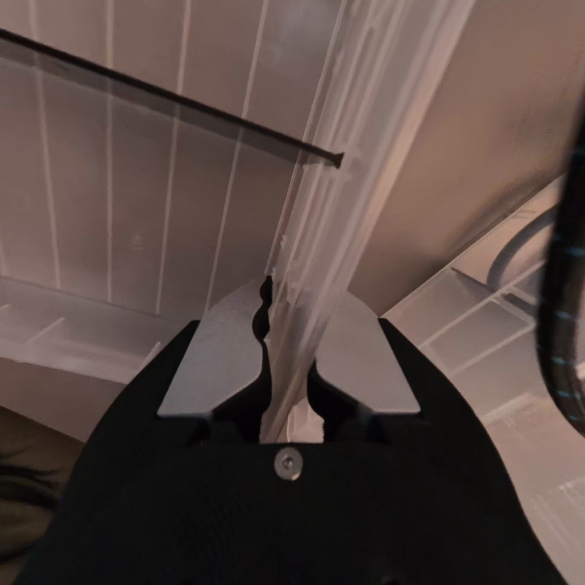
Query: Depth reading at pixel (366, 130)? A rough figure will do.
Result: 0.07 m.
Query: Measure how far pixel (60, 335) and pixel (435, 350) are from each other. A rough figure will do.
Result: 0.26 m.
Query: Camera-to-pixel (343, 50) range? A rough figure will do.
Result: 0.12 m.
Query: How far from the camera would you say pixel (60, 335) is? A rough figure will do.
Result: 0.19 m.
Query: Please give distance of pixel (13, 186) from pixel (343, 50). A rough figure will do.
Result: 0.20 m.
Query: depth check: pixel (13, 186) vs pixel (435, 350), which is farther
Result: Pixel (13, 186).
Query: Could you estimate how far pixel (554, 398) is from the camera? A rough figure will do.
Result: 0.07 m.
